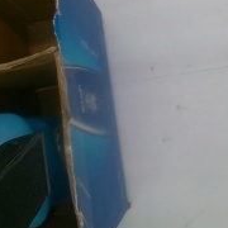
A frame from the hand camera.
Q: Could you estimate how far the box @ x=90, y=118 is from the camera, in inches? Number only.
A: 8.7
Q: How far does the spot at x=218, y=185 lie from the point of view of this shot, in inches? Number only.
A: 12.0
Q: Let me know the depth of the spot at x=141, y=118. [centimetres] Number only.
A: 32.2
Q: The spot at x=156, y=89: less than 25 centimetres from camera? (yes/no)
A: No.
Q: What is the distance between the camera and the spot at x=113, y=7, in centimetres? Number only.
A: 34.1
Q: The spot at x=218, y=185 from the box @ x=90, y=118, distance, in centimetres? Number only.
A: 18.2
